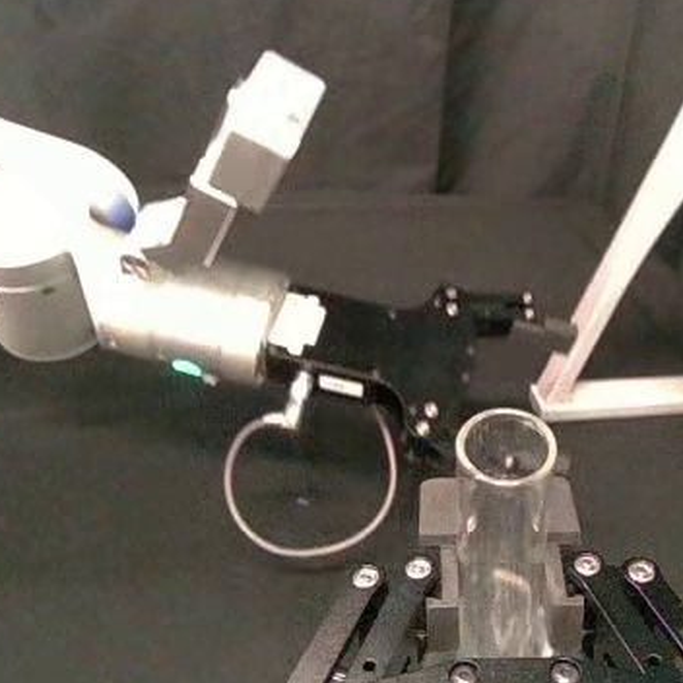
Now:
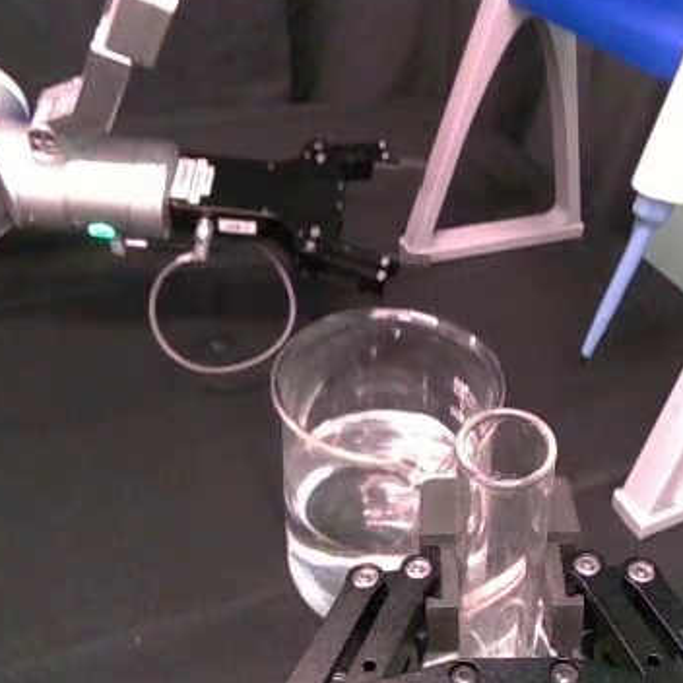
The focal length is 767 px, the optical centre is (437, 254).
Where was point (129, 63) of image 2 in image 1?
[233, 203]
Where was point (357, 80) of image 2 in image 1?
[509, 174]
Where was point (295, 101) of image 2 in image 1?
[438, 192]
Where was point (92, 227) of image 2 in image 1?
[177, 363]
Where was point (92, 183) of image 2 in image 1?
[183, 317]
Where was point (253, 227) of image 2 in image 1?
[359, 390]
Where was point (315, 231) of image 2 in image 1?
[430, 410]
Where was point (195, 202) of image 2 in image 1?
[296, 353]
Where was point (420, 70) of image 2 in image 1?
[578, 171]
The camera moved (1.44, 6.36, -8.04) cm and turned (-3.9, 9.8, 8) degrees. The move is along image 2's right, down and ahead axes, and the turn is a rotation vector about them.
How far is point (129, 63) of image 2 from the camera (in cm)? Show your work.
Match in image 1: (233, 203)
Lens distortion: small
Corrected for the turn = (233, 203) rotated by (3.9, -9.8, -8) degrees = (74, 186)
Disparity in y = 186 - 63 = 123 px
Pixels from centre = 186 - 254 = -68 px
Depth = (focal length * move down - pixels from centre * move ahead) / disparity = (767 * 6.36 - (-68) * (-8.04)) / 123 = (4878.12 - 546.72) / 123 = 4331.4 / 123 = 35.2 cm
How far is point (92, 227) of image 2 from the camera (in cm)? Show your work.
Match in image 1: (177, 363)
Lens distortion: small
Corrected for the turn = (177, 363) rotated by (3.9, -9.8, -8) degrees = (40, 363)
Disparity in y = 363 - 227 = 136 px
Pixels from centre = 363 - 254 = 109 px
Depth = (focal length * move down - pixels from centre * move ahead) / disparity = (767 * 6.36 - 109 * (-8.04)) / 136 = (4878.12 - (-876.36)) / 136 = 5754.48 / 136 = 42.3 cm
